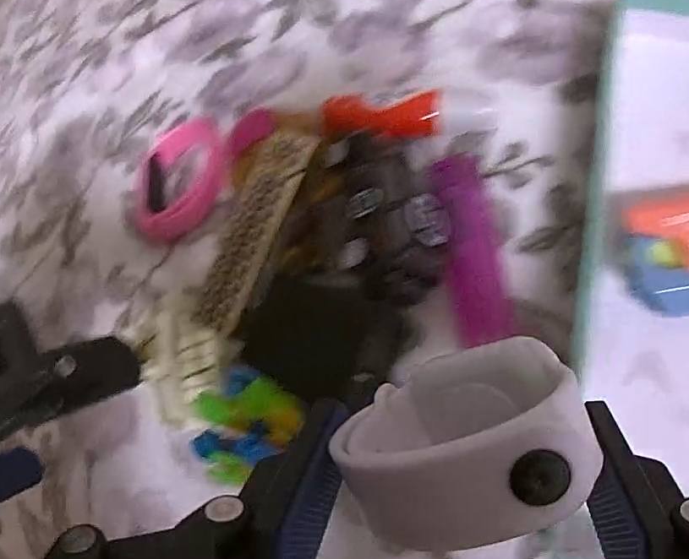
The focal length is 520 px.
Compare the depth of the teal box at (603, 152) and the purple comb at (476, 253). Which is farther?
purple comb

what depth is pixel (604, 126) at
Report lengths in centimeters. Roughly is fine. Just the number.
16

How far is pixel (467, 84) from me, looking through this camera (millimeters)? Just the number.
223

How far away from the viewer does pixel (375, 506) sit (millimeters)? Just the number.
88

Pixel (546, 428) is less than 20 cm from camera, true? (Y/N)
Y

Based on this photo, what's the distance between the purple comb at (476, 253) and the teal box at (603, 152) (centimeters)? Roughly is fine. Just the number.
6

